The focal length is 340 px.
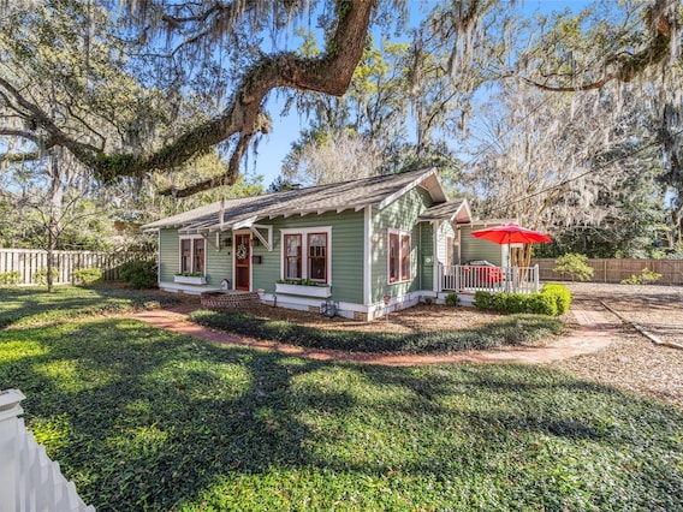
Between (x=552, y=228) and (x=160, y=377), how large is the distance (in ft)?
67.9

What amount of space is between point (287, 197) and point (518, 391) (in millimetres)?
10494

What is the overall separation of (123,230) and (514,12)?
20.8 m

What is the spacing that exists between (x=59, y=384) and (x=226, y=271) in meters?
8.31

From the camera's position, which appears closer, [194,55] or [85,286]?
[194,55]

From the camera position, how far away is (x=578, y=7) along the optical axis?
9.73 m

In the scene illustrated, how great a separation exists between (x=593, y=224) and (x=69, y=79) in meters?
24.6

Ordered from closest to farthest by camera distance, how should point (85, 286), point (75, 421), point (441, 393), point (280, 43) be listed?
point (75, 421) < point (441, 393) < point (280, 43) < point (85, 286)

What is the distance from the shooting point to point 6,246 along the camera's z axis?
1527cm

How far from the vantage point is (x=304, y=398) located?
3.81 m

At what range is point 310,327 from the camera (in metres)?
7.45

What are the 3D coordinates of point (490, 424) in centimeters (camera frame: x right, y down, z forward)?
(149, 170, 347)

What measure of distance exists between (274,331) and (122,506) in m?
4.86

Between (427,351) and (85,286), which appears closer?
(427,351)

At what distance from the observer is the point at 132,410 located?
10.8 feet

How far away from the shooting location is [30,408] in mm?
3198

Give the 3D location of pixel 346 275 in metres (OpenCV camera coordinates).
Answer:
(0.12, 0.54, 9.20)

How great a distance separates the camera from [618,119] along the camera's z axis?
1759 centimetres

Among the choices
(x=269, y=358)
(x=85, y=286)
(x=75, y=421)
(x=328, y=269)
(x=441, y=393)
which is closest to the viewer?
(x=75, y=421)

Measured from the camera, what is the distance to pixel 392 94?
61.4 feet

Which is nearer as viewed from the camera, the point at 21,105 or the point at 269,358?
the point at 269,358

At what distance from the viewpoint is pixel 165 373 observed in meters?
4.36

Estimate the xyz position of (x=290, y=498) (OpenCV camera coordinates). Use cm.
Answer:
(-35, 163, 225)
